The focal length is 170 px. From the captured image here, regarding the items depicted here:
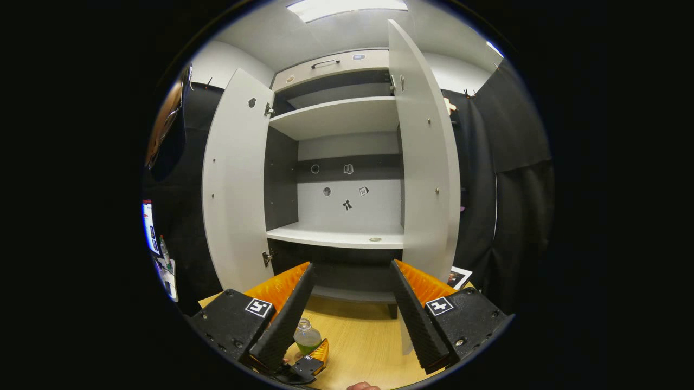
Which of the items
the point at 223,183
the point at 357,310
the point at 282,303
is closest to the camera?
the point at 282,303

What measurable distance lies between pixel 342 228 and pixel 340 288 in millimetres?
274

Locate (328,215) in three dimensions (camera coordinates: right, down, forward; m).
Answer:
(-0.087, 0.040, 0.742)

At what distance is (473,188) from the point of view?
2.461 feet

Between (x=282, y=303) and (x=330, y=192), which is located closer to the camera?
(x=282, y=303)

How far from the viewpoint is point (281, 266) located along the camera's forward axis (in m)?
0.60

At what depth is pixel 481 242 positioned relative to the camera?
77.1cm

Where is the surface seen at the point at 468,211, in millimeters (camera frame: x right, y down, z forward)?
(731, 24, 778)

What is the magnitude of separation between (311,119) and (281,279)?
0.56 meters

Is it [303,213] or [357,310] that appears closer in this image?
[357,310]

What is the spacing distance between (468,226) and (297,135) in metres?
1.09

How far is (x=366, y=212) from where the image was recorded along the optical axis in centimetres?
69.6

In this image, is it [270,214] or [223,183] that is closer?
[223,183]

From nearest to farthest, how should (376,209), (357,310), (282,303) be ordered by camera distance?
(282,303) → (357,310) → (376,209)

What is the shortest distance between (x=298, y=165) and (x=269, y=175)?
0.23m

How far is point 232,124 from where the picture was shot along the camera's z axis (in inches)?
12.09

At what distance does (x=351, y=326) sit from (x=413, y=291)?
47.2 centimetres

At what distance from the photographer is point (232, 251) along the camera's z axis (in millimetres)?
363

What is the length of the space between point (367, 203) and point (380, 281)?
36.5cm

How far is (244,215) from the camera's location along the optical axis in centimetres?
42.8

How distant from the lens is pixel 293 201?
0.71m

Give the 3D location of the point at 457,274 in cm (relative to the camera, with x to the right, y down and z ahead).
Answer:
(41.9, 28.7, 46.0)

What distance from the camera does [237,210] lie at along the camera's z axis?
0.40 metres
